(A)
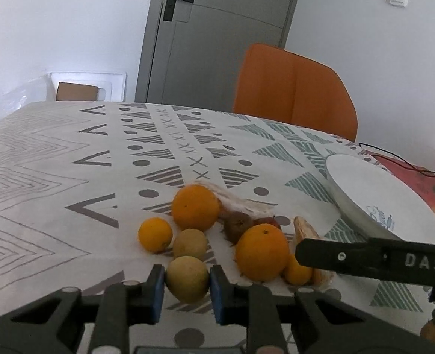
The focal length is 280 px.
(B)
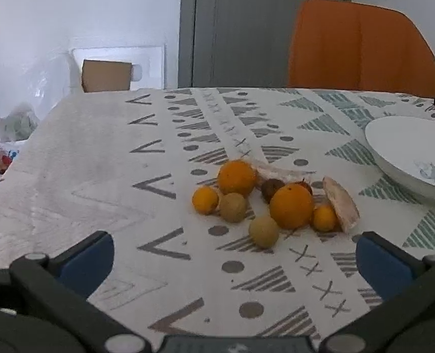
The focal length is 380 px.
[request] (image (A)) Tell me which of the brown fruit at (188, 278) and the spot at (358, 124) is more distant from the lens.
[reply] The spot at (358, 124)
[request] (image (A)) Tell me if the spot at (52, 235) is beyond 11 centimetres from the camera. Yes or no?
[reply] Yes
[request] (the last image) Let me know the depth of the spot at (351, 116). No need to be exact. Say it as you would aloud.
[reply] Fifty-seven centimetres
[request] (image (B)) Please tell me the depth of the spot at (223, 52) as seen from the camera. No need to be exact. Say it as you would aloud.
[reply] One hundred seventy-nine centimetres
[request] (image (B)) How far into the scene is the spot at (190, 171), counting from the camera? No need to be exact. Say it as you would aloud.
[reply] Forty-one centimetres
